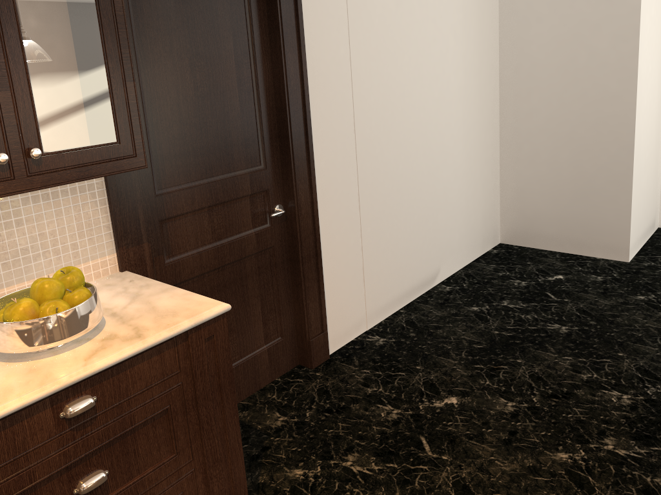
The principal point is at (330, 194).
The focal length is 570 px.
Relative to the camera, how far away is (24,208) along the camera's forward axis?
1.93 metres

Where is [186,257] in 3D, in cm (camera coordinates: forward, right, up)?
(256, -65, -29)

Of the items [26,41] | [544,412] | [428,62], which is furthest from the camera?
[428,62]

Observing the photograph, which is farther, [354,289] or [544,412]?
[354,289]

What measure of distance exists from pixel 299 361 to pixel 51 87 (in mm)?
2085

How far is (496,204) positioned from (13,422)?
4.16 meters

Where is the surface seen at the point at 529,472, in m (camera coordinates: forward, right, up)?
(2.27, 0.79, -1.11)

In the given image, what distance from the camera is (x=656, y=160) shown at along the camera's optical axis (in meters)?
4.80

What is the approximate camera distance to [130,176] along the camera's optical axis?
2221 millimetres

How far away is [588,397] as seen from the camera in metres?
2.72

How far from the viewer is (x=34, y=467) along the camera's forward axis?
1.43 m

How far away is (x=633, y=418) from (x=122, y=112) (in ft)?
8.18

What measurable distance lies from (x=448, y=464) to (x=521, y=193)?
2.92m

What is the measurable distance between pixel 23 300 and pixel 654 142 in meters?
4.74

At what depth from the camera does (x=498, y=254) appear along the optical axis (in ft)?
15.6

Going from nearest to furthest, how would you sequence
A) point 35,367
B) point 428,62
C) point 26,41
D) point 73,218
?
point 35,367 → point 26,41 → point 73,218 → point 428,62

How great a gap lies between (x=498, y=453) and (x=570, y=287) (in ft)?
6.30

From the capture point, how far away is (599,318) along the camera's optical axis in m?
3.50

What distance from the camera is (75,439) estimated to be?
4.94 ft

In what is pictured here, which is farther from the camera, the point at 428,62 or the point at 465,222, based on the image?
the point at 465,222

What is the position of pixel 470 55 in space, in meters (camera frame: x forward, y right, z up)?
(4.29, 1.05, 1.04)

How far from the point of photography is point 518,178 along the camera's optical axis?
4793 mm

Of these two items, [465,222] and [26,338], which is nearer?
[26,338]
